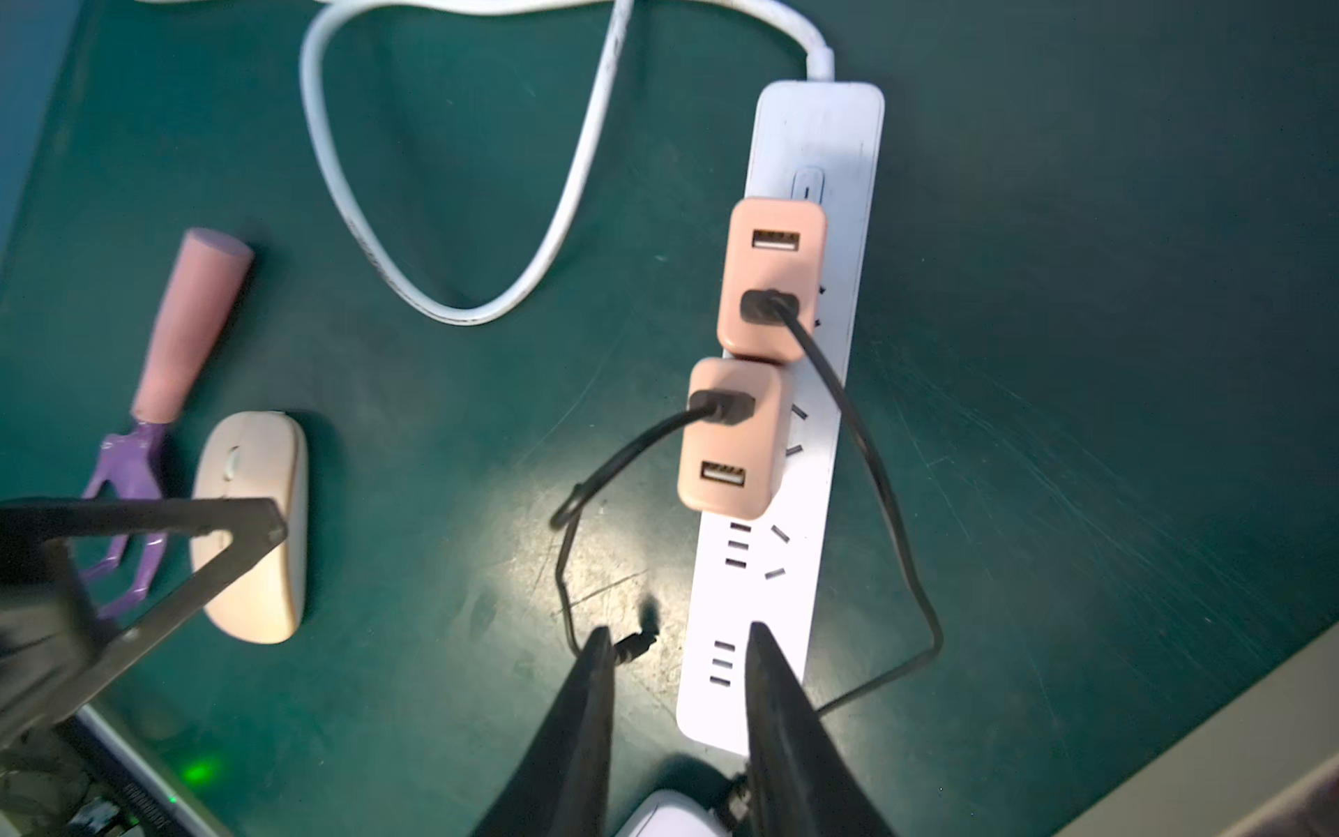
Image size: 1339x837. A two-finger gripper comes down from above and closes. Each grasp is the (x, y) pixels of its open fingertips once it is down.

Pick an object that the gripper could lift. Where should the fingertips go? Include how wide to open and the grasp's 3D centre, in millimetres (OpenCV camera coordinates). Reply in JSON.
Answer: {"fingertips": [[592, 441], [635, 498]], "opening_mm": 30, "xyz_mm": [-24, 30, 204]}

